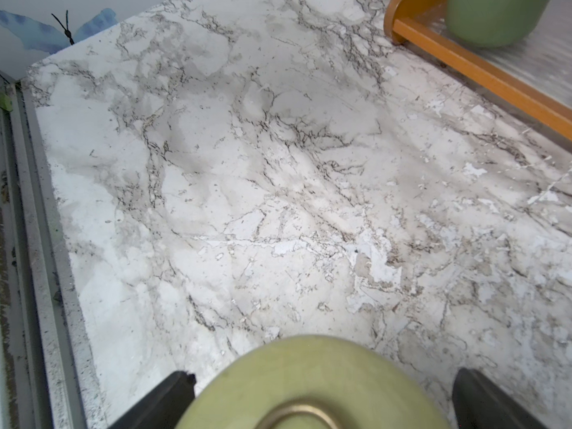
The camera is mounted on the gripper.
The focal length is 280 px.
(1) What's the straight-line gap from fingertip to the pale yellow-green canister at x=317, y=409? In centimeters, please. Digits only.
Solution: 3.7
